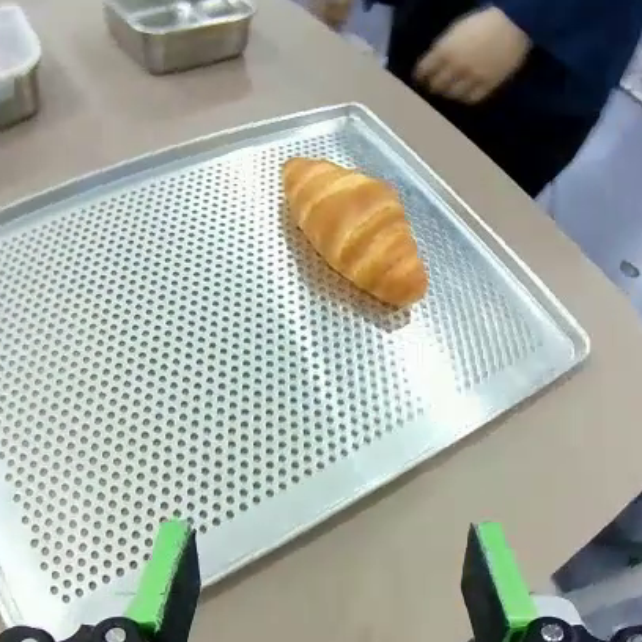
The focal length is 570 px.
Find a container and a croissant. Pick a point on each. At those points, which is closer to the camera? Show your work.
Container: at (169, 32), depth ≈ 44.2 cm
Croissant: at (345, 210), depth ≈ 35.7 cm
Depths: 35.7 < 44.2
Closer to the camera: croissant
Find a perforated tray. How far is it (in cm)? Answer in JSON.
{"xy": [145, 354], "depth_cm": 33.2}
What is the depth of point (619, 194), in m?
2.043
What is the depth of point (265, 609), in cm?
27.3
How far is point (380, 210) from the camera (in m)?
0.361
